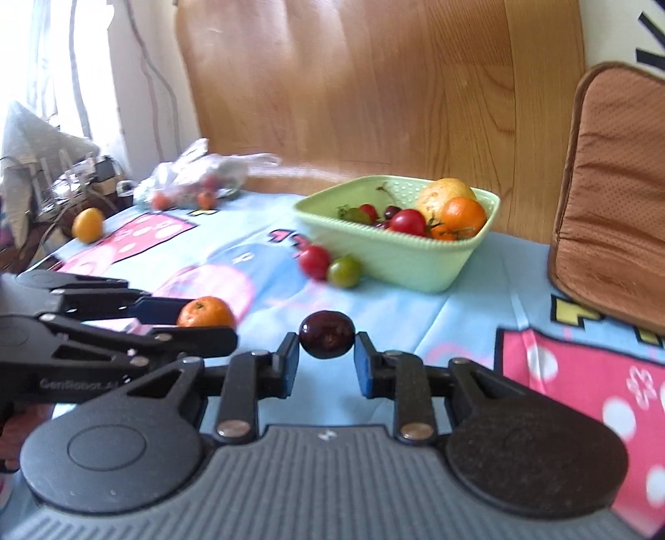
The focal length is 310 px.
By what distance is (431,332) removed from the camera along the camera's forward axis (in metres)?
0.197

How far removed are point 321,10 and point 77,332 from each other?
18.47 inches

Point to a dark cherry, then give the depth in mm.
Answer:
[326, 334], 132 mm

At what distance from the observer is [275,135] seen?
52.8cm

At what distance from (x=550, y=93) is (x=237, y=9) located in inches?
20.61

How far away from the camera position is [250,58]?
45.6 cm

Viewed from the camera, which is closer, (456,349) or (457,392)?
(457,392)

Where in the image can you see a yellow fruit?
(87, 224)

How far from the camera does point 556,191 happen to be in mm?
289

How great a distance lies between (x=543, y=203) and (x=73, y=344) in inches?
17.37

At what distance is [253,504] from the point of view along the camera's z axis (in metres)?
0.038

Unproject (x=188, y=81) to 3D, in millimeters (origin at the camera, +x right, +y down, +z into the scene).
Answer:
(-328, -445, 589)

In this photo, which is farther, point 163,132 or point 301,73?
point 163,132

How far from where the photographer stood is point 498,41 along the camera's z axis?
0.753 ft

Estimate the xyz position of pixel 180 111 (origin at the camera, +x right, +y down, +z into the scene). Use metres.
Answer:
(-0.379, -0.407, 0.671)

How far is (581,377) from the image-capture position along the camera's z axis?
13.5 cm

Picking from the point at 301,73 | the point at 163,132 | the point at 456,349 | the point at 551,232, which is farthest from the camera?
the point at 163,132

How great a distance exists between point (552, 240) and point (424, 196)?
168mm

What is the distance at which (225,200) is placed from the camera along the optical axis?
1.724 ft
